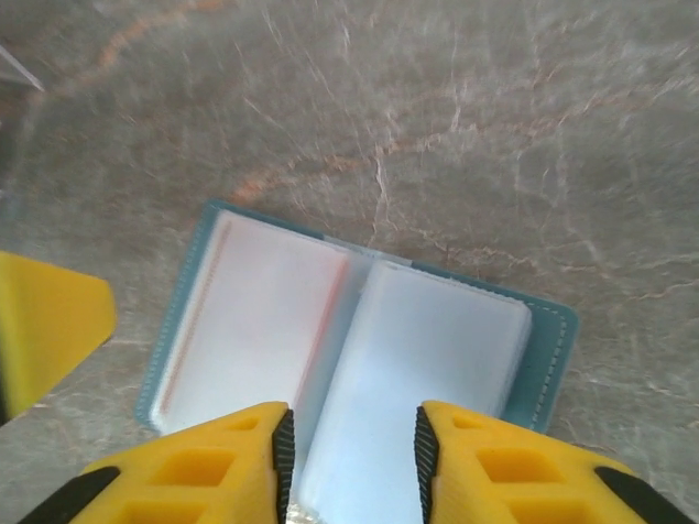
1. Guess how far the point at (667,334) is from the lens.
5.8 inches.
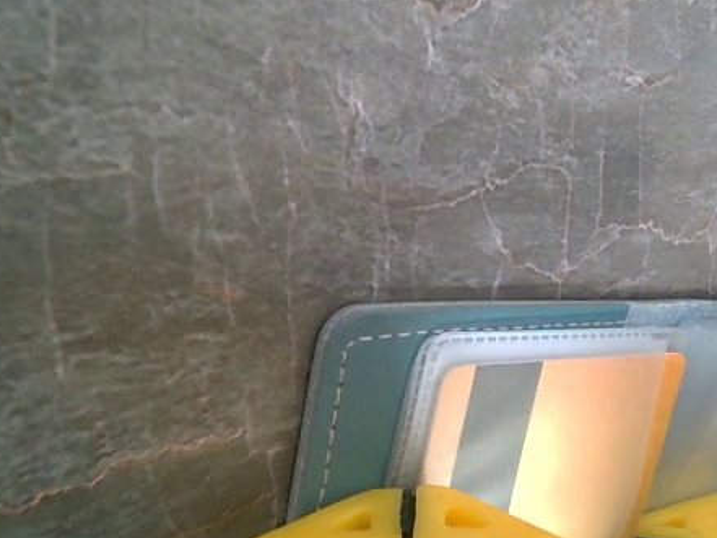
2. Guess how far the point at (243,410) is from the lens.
3.1 inches.
